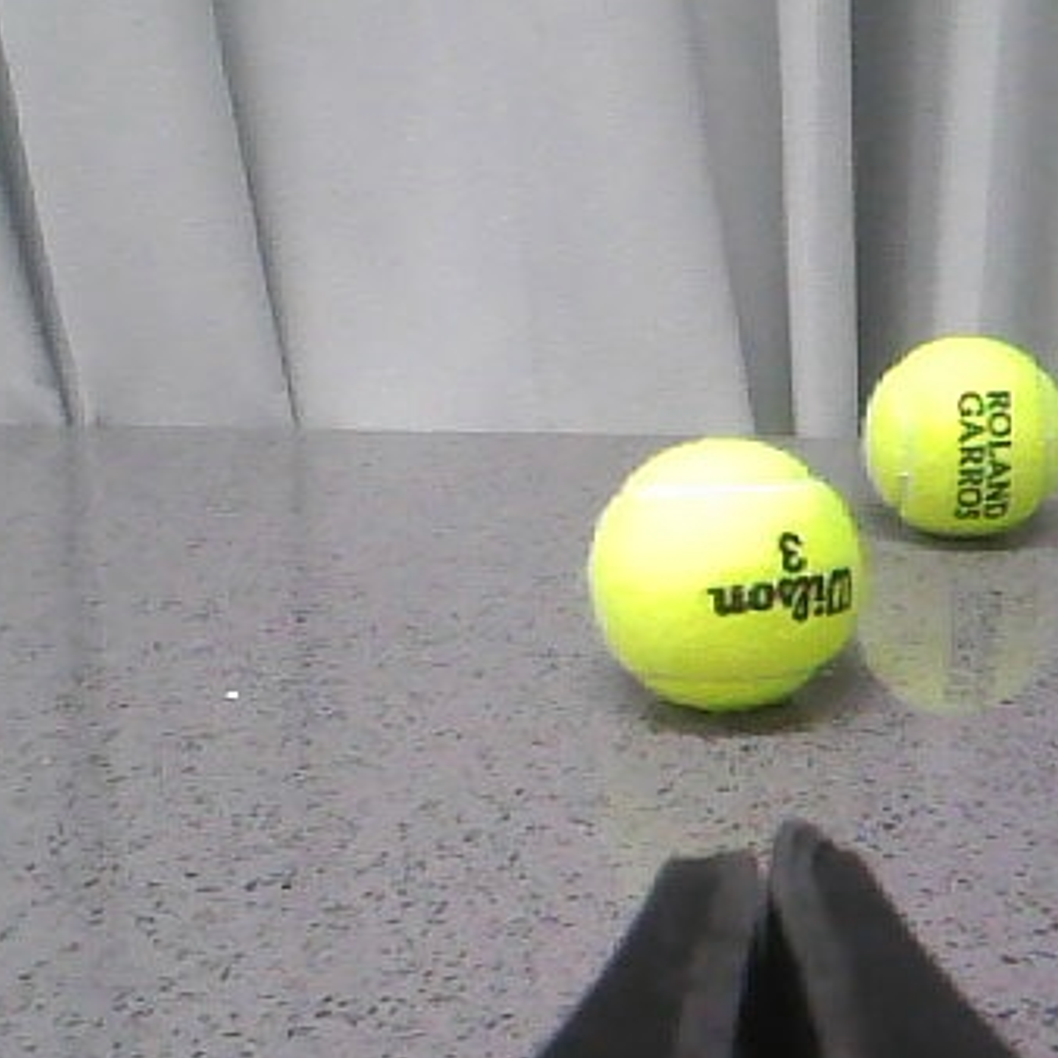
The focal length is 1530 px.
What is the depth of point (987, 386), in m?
0.493
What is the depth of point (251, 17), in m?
0.599
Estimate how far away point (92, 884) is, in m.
0.315
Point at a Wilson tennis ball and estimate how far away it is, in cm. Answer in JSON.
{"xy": [727, 555], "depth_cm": 35.6}
